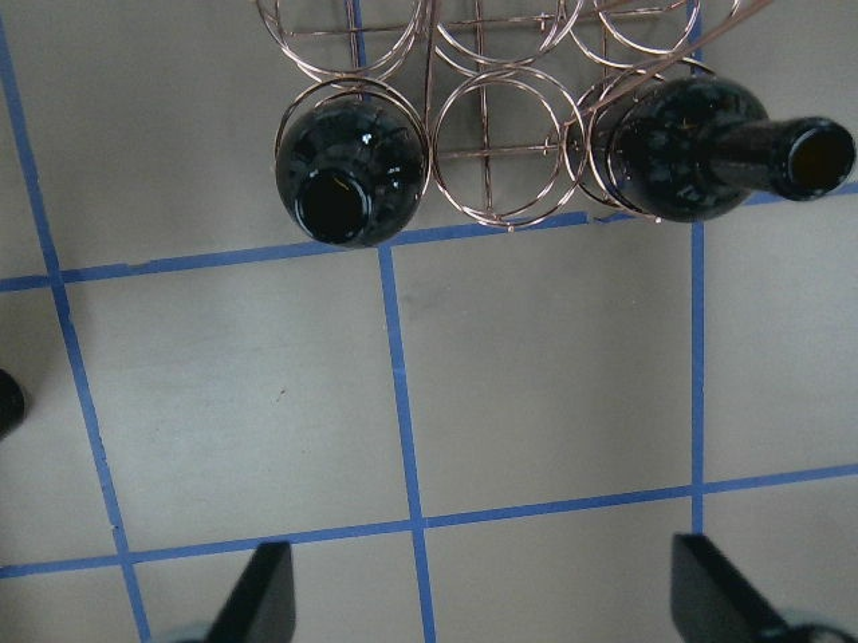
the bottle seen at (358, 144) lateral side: left
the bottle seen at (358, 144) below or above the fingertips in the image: above
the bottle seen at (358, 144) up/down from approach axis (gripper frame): up by 12.5 centimeters
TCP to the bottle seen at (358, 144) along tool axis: 12.2 centimeters
